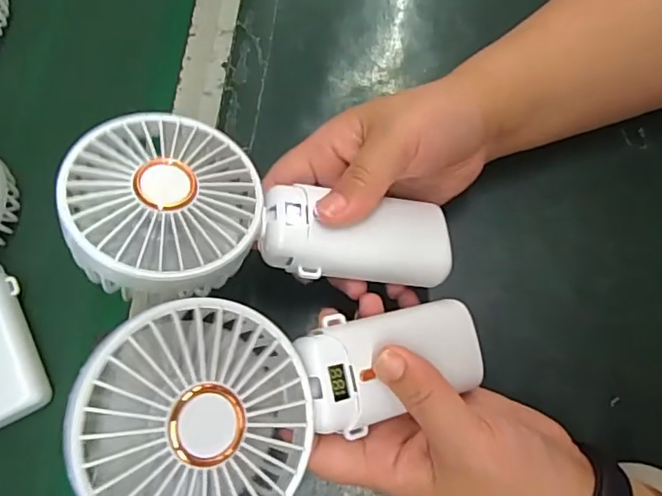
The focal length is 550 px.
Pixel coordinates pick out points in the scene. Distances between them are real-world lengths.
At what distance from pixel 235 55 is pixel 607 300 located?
0.905ft

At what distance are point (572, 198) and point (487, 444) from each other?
187 millimetres

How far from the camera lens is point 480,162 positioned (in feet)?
1.00

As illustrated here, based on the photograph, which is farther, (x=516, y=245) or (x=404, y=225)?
(x=516, y=245)

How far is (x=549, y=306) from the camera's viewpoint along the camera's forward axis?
0.33 meters

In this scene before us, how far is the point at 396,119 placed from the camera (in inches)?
10.41

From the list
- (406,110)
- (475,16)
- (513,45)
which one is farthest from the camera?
(475,16)

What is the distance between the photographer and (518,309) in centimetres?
32.2

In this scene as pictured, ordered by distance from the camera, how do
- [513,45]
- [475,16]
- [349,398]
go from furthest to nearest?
[475,16], [513,45], [349,398]

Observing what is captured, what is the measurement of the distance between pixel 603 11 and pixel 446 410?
222 millimetres

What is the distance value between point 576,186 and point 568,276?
5.9cm

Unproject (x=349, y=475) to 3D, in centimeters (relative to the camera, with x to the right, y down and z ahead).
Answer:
(0.8, 9.9, 24.4)

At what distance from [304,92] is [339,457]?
0.748 ft

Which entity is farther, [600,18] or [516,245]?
[516,245]

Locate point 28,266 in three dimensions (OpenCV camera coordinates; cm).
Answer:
(-19.1, 1.2, 33.7)

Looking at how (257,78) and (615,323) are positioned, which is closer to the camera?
(615,323)

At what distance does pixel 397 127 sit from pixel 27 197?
252mm

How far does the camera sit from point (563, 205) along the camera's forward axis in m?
0.35

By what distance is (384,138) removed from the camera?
0.26 metres

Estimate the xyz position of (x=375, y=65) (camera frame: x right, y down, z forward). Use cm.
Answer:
(2.9, -12.1, 36.8)

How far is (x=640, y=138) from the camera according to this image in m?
0.36

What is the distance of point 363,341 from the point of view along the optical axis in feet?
0.80

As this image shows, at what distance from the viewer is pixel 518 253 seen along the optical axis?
33.6 centimetres
